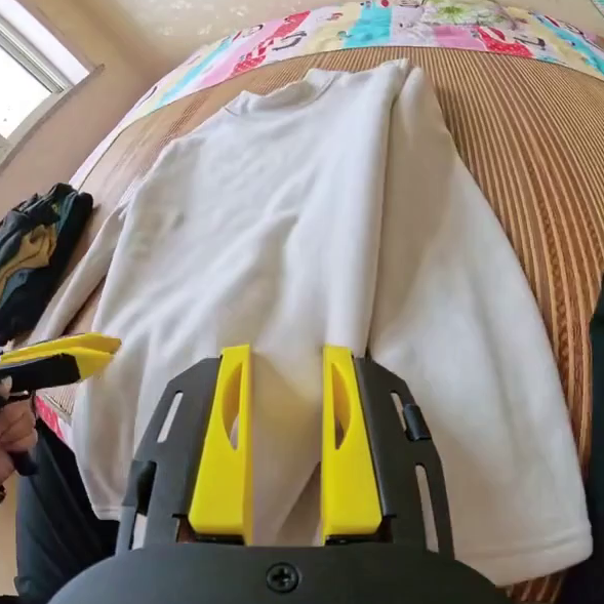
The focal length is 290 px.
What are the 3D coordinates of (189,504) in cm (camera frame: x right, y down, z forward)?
(-2.7, 4.7, 5.3)

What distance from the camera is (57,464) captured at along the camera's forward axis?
0.28 metres

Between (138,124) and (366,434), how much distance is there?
1.03 metres

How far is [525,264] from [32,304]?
712mm

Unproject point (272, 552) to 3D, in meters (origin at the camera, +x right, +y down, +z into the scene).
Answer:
(-0.005, 0.046, 0.040)

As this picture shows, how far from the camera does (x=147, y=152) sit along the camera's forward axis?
56.1cm

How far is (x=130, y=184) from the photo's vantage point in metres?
0.51

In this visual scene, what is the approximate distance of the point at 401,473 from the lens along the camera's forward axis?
6.5cm

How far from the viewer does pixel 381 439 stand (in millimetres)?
74

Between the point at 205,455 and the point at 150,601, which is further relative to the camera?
the point at 205,455

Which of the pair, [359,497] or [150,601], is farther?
[359,497]

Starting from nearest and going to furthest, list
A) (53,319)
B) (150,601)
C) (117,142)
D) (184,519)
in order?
(150,601) → (184,519) → (53,319) → (117,142)

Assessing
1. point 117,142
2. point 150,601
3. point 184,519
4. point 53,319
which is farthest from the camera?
point 117,142

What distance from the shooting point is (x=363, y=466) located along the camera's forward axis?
6.7 centimetres

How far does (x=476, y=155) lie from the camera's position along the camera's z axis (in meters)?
0.25

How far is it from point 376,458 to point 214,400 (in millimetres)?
53

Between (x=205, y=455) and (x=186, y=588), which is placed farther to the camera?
(x=205, y=455)

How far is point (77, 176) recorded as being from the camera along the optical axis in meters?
0.78

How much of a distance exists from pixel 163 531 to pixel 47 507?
0.44 meters

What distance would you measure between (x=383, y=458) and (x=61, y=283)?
631 mm

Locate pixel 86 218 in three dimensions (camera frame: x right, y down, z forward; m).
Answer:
(-0.479, -0.212, 0.535)

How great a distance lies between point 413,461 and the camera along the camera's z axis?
68mm

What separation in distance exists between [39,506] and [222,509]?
45.2 cm
